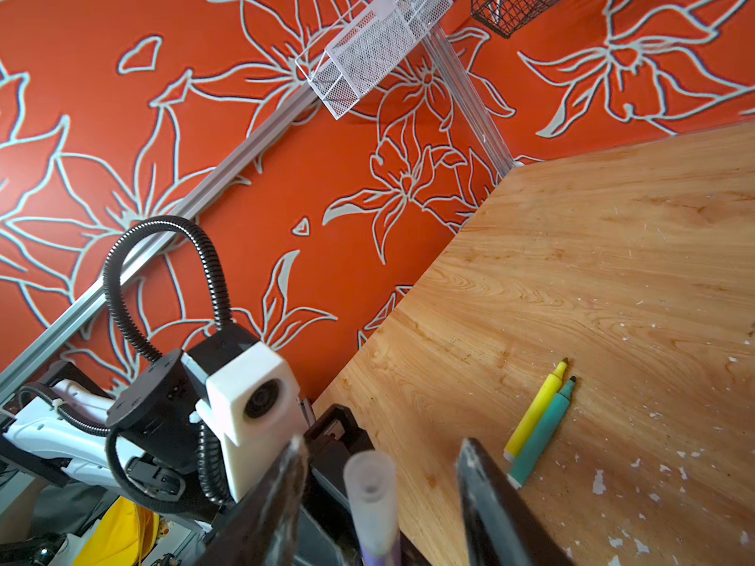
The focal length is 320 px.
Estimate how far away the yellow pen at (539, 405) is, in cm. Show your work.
True span ≈ 11.9 cm
Opposite edges: (506, 459), (566, 362)
Apparent span = √((566 - 506)² + (459 - 362)²) = 114 px
Depth = focal length · true span / apparent span = 320 · 11.9 / 114 = 33.4 cm
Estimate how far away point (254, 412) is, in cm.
14.5
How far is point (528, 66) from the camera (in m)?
0.612
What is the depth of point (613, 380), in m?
0.317
